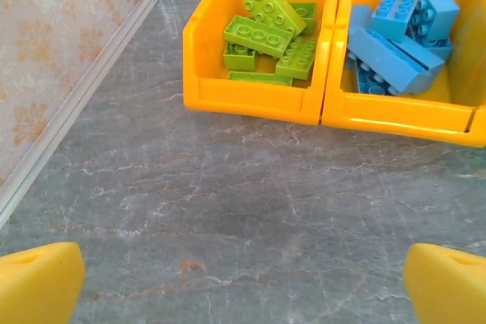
(1) The longer light blue plastic brick seen at (392,15) — how far ahead of the fingertips along the approach axis?
Solution: approx. 240 millimetres
(2) What distance is the outer orange bin seen at (208,92) from the robot's fingertips?
Solution: approx. 206 millimetres
(3) Before grasping, in my camera's picture, do I need to go up or down to point straight at the longer light blue plastic brick seen at (392,15)?
Solution: up
(4) Compared with the jaws, is the longer light blue plastic brick seen at (392,15) on the left or the right?
Solution: right
